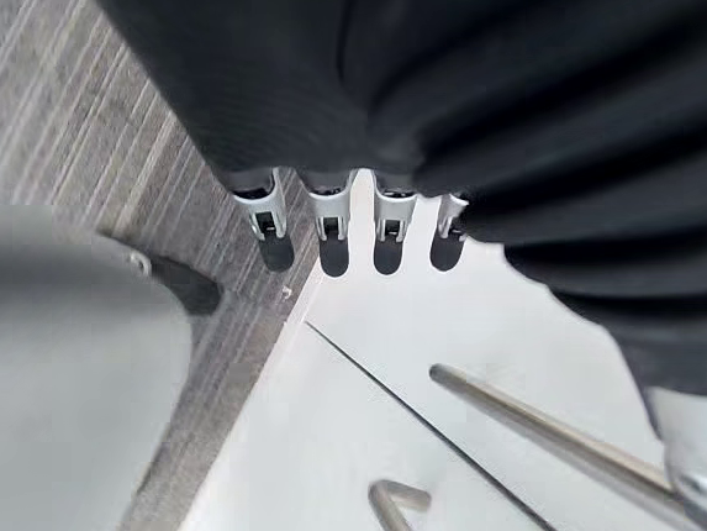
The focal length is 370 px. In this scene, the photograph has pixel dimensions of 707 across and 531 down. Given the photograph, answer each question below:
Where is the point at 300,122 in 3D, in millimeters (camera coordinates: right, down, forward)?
(-10, -27, 71)

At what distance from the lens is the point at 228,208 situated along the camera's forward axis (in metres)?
0.598

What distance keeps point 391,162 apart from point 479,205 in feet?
0.062

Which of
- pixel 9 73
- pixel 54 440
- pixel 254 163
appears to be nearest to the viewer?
pixel 254 163

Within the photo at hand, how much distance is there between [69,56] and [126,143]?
0.120m

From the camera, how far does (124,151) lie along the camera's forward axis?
549 mm

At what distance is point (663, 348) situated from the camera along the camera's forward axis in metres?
0.055

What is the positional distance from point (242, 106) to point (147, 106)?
580 millimetres

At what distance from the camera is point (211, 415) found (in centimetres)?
63.7

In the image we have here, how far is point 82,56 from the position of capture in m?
0.519

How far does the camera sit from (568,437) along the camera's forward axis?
0.359ft

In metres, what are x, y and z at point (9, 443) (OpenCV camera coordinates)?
(-0.098, 0.051, 0.110)

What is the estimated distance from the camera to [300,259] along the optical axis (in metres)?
0.634

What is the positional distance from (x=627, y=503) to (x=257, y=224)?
15.0cm

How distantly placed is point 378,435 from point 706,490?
0.634 feet

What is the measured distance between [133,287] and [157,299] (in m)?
0.011

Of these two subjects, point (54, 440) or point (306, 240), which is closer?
point (54, 440)

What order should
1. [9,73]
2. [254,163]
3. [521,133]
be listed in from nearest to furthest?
[521,133], [254,163], [9,73]

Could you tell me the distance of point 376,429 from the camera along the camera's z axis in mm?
245

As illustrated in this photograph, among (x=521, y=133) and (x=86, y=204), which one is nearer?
(x=521, y=133)

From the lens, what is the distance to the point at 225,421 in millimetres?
645

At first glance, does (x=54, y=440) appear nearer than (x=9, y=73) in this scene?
Yes

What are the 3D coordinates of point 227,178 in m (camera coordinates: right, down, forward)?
(-0.035, -0.024, 0.108)
